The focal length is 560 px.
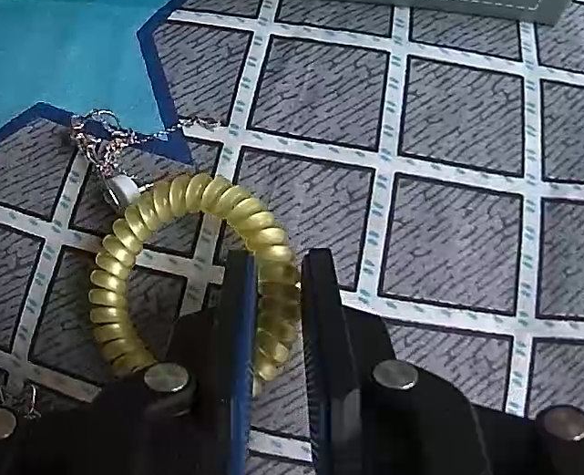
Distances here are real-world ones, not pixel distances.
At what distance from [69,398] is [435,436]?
0.100m

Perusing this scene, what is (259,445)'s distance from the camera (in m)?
0.132

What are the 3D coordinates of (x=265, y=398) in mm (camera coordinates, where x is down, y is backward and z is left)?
(40, -135, 6)

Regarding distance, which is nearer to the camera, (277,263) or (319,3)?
(277,263)

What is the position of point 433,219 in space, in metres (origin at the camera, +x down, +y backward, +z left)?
(-0.004, -0.148, -0.038)

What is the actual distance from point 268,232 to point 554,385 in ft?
0.279

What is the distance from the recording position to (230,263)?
11.8 cm

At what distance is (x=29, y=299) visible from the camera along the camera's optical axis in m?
0.144

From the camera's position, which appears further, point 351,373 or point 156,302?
point 156,302

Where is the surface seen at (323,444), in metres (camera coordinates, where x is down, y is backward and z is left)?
(0.031, -0.080, -0.005)

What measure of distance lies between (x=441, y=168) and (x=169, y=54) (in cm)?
9.0

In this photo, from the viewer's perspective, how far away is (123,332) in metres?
0.131

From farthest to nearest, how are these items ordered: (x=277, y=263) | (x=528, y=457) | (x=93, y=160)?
(x=93, y=160) → (x=277, y=263) → (x=528, y=457)

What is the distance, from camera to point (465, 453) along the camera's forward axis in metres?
0.070

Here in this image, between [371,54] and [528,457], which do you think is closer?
[528,457]

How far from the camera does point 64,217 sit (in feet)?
0.496

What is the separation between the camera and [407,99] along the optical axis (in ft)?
0.520

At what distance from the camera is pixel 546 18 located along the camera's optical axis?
0.162m

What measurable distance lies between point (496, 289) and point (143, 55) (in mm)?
126

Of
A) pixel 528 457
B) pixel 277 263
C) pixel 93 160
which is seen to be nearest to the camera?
pixel 528 457

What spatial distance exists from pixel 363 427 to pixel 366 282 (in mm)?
65

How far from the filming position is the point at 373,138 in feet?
0.509

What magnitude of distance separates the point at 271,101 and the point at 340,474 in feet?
0.367
